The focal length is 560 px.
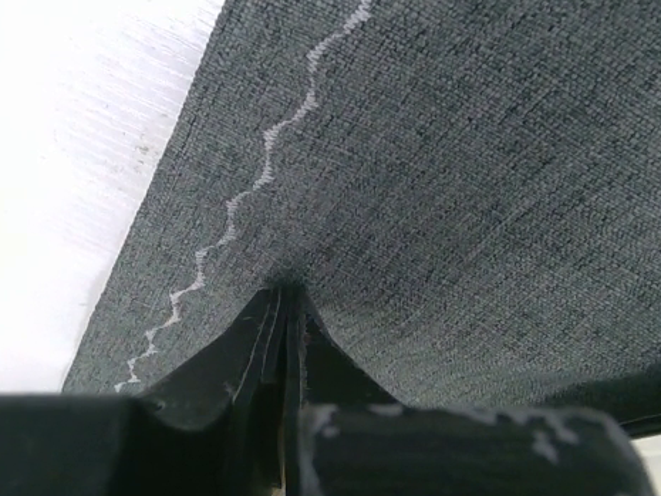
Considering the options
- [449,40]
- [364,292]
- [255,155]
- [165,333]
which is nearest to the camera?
[449,40]

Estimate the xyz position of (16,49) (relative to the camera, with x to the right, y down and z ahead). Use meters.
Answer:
(-0.065, -0.041, 0.111)

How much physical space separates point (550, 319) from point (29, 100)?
134mm

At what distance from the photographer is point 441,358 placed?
0.527 feet

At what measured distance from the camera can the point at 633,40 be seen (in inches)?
3.68

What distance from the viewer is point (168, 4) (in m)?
0.100

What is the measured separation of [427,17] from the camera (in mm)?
95

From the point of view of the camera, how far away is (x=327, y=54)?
102 mm

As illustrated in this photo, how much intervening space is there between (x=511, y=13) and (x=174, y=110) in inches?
2.66

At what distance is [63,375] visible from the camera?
0.670 feet

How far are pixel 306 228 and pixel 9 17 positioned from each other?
0.076 meters

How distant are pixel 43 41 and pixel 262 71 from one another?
4.6 cm

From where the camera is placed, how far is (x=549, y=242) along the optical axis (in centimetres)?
12.5

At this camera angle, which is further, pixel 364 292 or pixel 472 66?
pixel 364 292

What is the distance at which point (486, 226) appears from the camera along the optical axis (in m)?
0.125

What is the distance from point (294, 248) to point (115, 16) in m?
0.065

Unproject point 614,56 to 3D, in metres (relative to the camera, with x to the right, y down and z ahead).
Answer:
(0.049, -0.033, 0.096)

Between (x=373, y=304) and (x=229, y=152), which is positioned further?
(x=373, y=304)

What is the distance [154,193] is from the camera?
133 mm

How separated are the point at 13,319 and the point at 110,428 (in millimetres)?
176

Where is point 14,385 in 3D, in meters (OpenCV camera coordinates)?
(-0.126, 0.055, 0.217)

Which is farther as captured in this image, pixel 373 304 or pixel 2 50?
pixel 373 304

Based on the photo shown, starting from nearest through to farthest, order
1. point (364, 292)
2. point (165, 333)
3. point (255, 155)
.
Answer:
point (255, 155) → point (364, 292) → point (165, 333)
